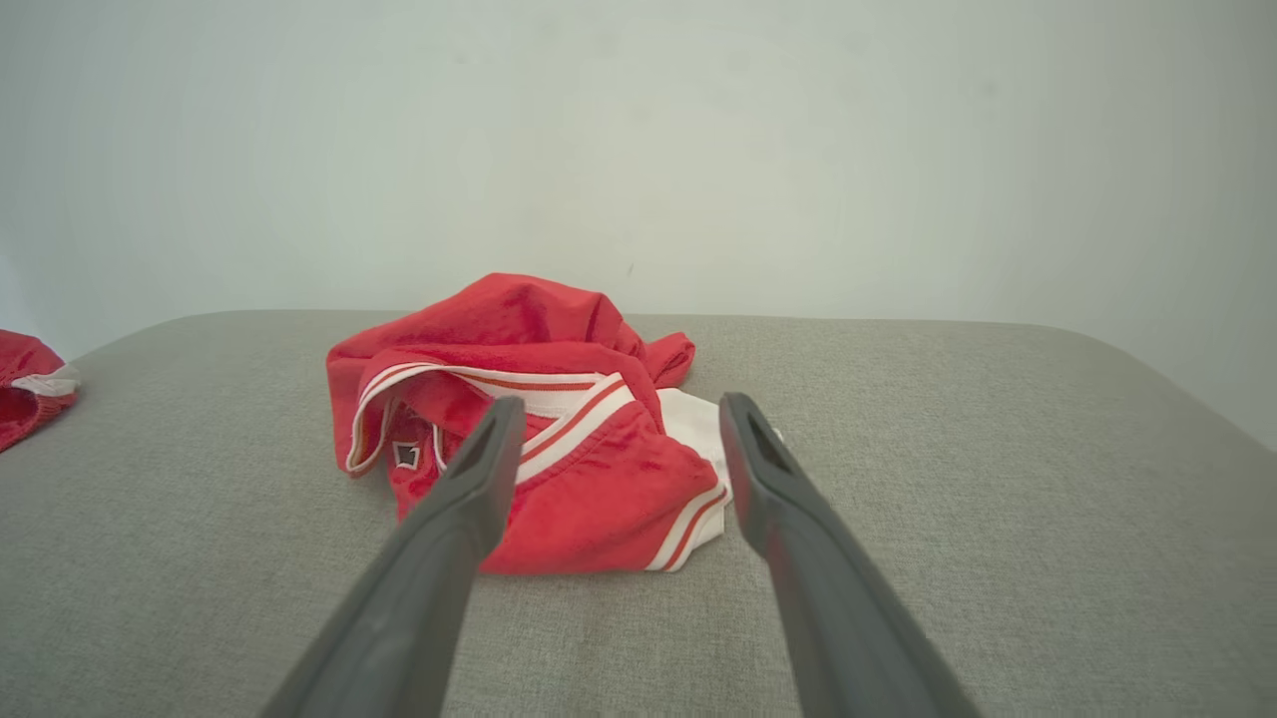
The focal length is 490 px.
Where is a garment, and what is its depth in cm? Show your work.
Pixel: (623, 490)
Opposite edges: (525, 276), (532, 572)
Size in pixels = sqrt((532 - 525)**2 + (572 - 276)**2) = 296 px
Actual size ~ 14.3 cm
Distance from the camera = focal length * actual size / size in pixels = 490 * 14.3 / 296 = 23.7 cm
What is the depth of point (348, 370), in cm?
25.5
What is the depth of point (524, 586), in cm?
22.6
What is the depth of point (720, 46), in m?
0.525
